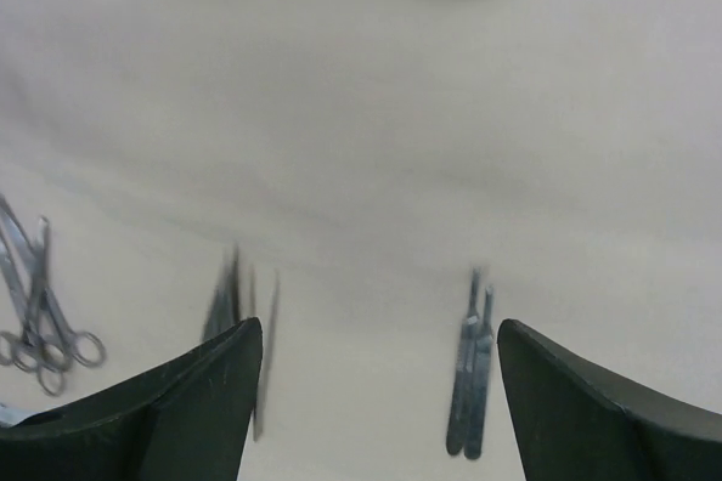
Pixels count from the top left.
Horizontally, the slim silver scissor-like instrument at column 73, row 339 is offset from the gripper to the left.
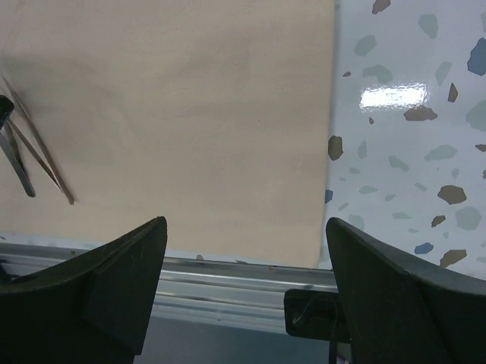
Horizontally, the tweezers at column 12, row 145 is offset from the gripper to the left.
